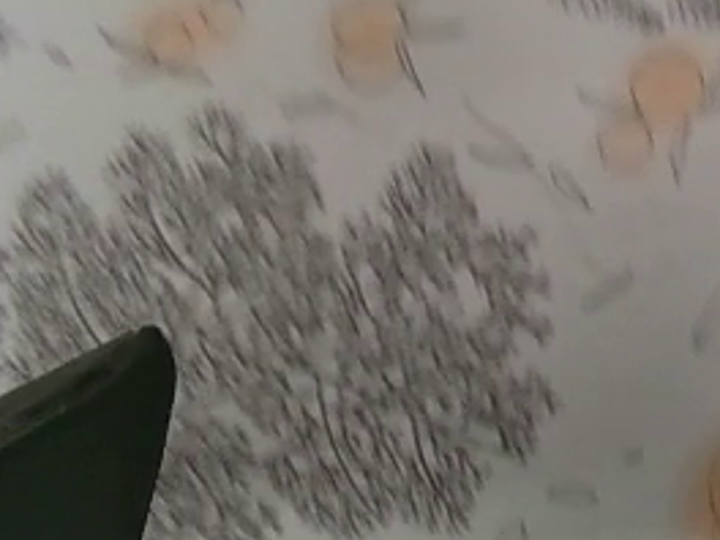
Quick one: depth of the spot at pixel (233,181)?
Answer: 6.6 inches.
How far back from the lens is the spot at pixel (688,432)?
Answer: 6.4 inches.
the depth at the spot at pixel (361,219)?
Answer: 6.6 inches.
